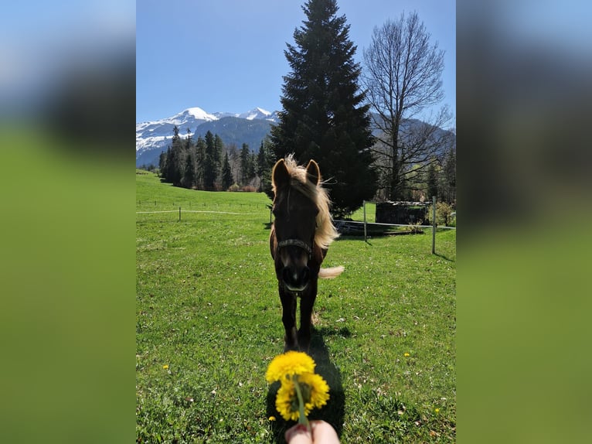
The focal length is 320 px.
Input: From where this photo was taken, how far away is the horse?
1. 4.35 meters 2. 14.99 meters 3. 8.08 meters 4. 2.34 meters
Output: 4. 2.34 meters
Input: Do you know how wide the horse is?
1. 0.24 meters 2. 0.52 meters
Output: 2. 0.52 meters
